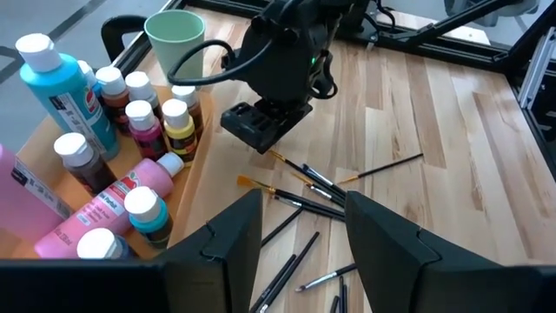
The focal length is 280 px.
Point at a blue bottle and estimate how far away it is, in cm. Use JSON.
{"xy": [50, 73], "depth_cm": 26.6}
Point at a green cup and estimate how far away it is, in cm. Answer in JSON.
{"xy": [175, 27], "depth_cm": 42.9}
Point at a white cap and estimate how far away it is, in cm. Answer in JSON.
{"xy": [36, 48], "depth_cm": 25.0}
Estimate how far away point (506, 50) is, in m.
0.626
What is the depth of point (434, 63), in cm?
61.6
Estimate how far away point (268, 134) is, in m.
0.316
